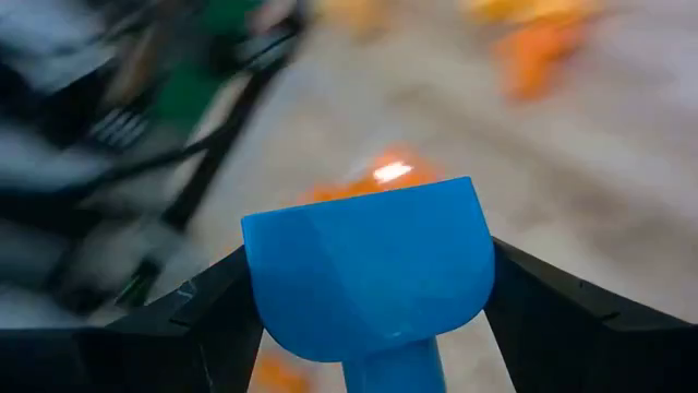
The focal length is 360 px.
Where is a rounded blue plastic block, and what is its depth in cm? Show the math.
Position in the image: (372, 263)
Edges: (254, 295), (493, 253)
Size in the image = sqrt((493 - 254)**2 + (295 - 253)**2) = 243 px
Actual size ~ 5.8 cm
Distance from the camera = focal length * actual size / size in the image = 360 * 5.8 / 243 = 8.6 cm
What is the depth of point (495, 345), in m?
0.304
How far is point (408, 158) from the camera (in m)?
0.410
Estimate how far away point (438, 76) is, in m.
0.411
